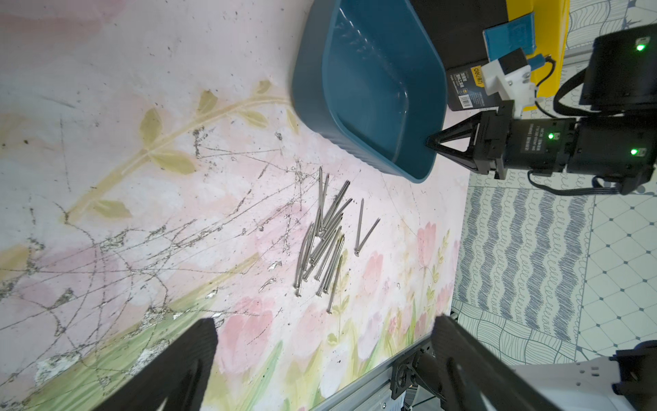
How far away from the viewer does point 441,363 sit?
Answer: 9.3cm
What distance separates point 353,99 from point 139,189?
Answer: 25.3cm
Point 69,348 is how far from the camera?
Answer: 14.9cm
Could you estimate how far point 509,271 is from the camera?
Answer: 67.6cm
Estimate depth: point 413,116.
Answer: 38.7cm
